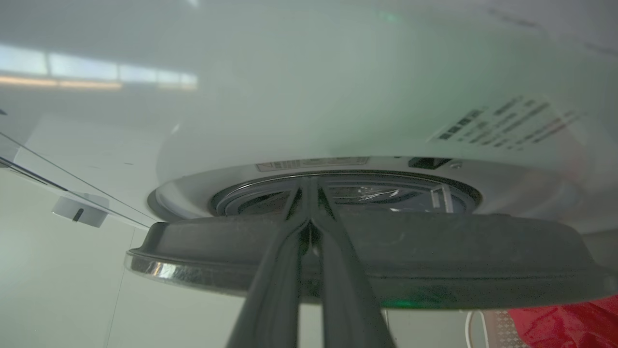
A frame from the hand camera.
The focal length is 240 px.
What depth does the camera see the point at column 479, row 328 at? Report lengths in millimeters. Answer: 465
